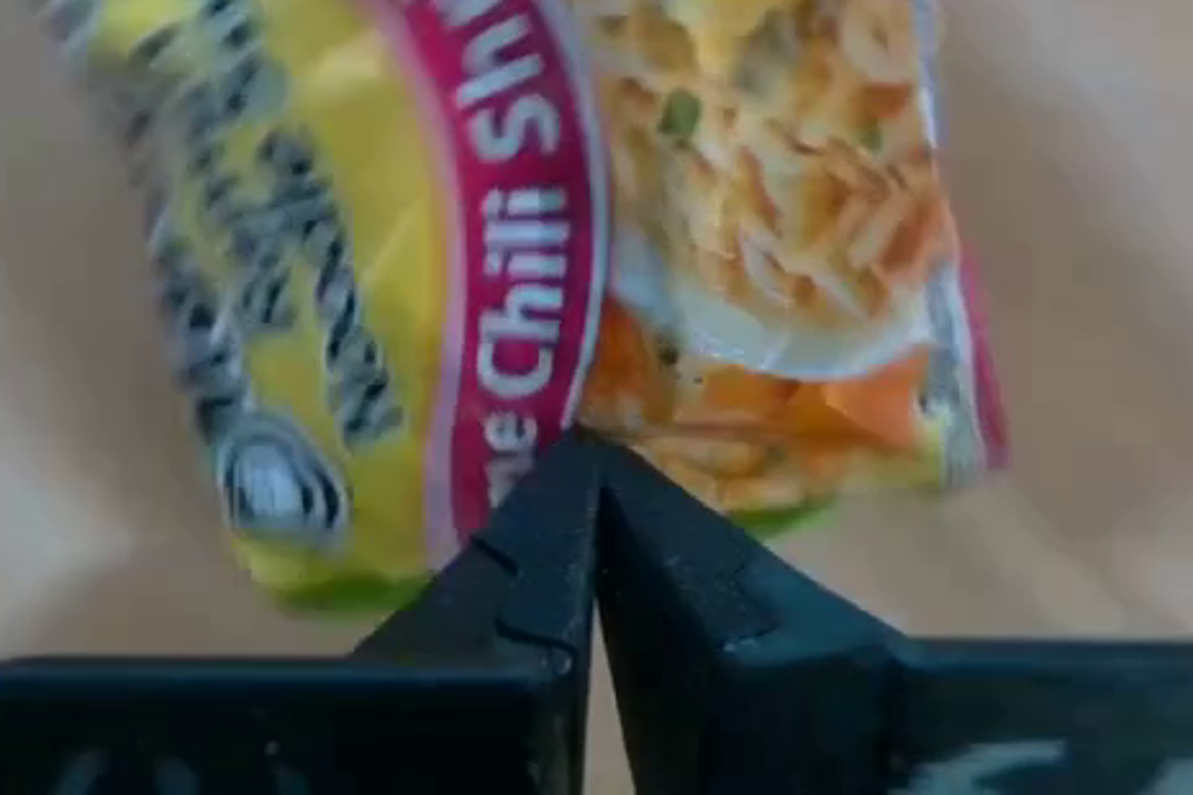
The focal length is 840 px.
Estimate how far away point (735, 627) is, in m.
0.061
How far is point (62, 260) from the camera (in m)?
0.134
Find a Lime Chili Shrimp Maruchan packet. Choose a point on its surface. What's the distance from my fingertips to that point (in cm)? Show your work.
Where the fingertips would meet: at (594, 479), depth: about 10.9 cm
Lime Chili Shrimp Maruchan packet: at (516, 103), depth: about 10.2 cm
Forward = object depth - fingertip depth = 10.2 - 10.9 = -0.7 cm
Right of the fingertips: about -1.0 cm
Down from the fingertips: about -4.7 cm
Straight-line distance = sqrt(forward^2 + right^2 + down^2) = sqrt((-0.7)^2 + (-1.0)^2 + (-4.7)^2) = 4.9 cm
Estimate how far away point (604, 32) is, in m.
0.101
